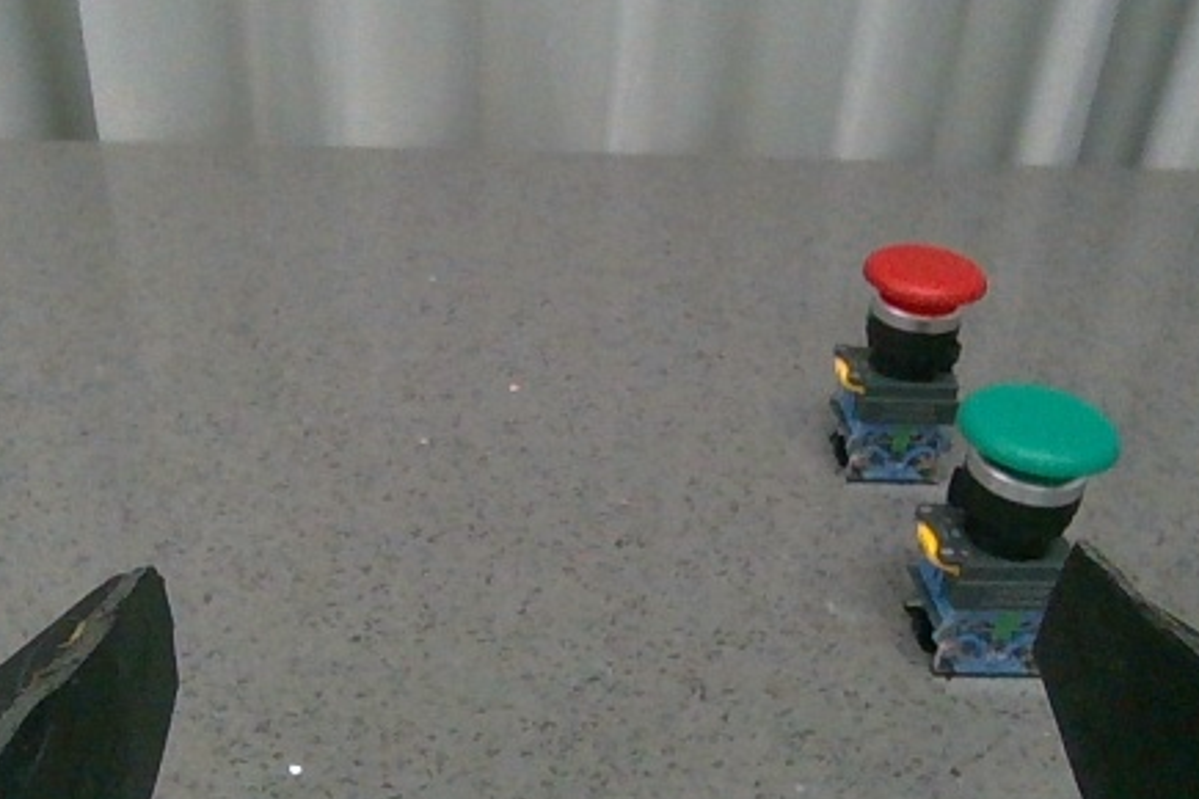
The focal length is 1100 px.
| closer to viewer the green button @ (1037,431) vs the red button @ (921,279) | The green button. |
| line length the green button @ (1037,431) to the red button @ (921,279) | 3 in. |
